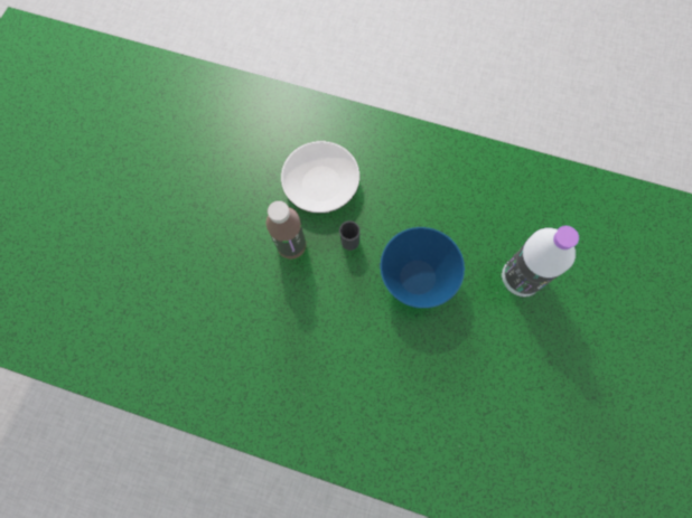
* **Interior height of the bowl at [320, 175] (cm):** 3.3
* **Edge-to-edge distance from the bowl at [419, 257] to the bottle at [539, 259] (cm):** 7.9
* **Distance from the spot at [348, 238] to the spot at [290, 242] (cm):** 12.7
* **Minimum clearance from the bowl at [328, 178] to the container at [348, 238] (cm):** 3.7
